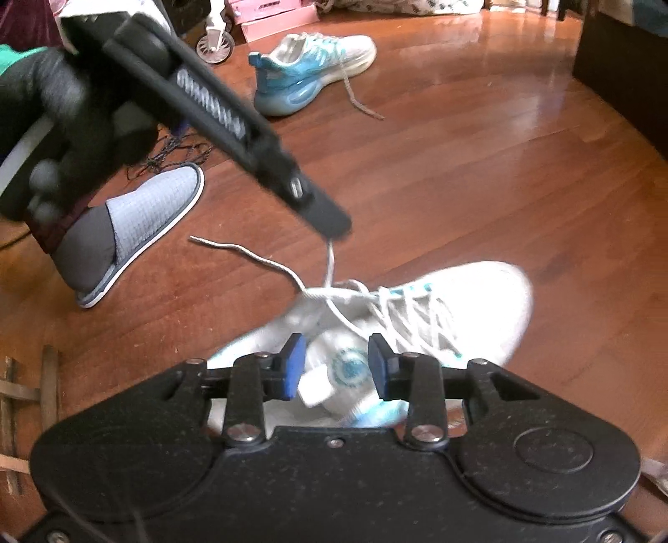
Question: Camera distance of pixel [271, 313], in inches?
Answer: 11.9 inches.

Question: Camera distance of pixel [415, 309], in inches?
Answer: 8.1 inches.

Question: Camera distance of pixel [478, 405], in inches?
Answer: 2.8 inches.

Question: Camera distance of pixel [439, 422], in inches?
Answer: 2.4 inches.

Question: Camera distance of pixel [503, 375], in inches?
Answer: 3.0 inches.

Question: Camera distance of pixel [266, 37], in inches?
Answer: 27.3 inches.

